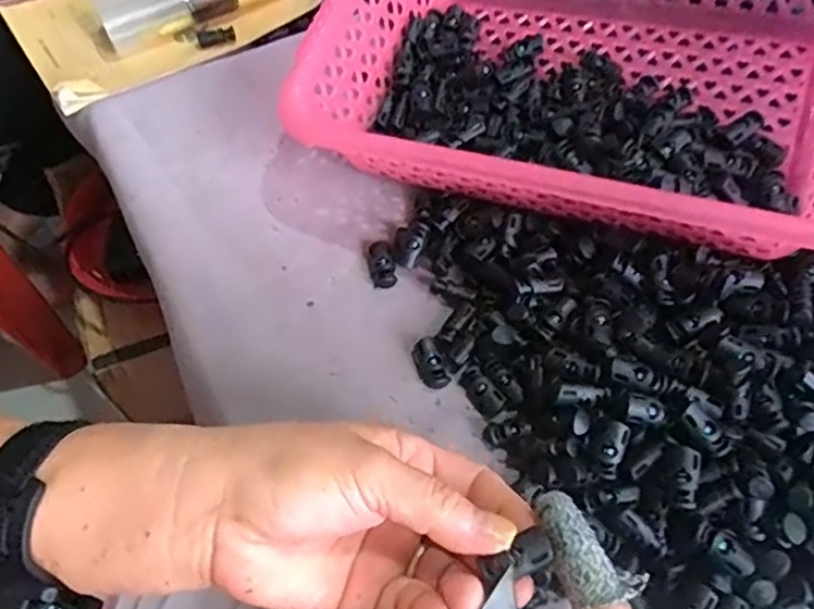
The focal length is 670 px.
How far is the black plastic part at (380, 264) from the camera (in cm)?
39.1
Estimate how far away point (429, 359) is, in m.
0.35
